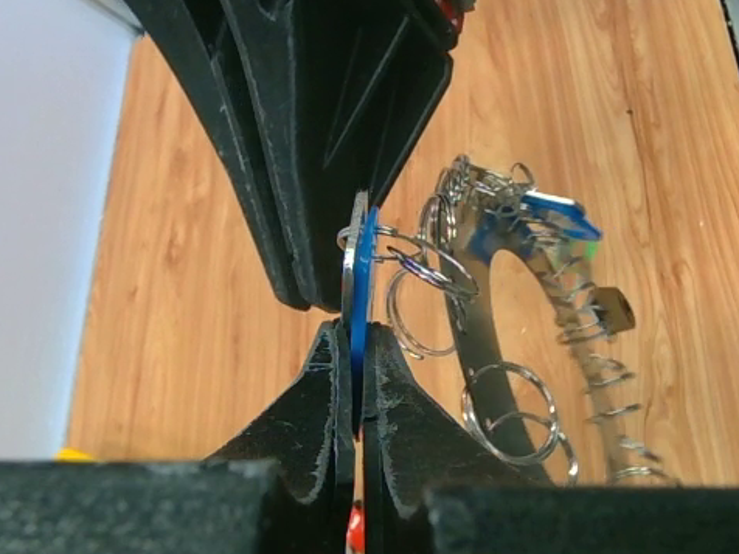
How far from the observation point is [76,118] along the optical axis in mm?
873

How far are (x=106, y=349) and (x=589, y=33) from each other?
1.922 ft

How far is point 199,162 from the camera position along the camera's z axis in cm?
75.3

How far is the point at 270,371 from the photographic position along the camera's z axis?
58.8 cm

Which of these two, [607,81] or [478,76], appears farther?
[478,76]

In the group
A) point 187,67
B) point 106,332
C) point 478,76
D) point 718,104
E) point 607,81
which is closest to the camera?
point 187,67

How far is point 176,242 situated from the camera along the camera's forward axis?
731mm

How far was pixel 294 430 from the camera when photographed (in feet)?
0.29

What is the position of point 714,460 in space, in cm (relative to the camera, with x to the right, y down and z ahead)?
(18.9, 10.0, 36.8)

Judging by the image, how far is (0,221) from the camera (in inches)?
30.06

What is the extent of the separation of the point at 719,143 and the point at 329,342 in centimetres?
37.7

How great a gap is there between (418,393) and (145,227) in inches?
28.60

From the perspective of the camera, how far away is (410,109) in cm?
19.0

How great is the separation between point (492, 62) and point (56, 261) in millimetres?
572

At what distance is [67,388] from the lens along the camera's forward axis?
78.6 centimetres

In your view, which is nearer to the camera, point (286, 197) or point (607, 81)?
point (286, 197)

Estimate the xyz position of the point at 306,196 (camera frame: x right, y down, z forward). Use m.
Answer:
(-0.015, -0.020, 0.163)
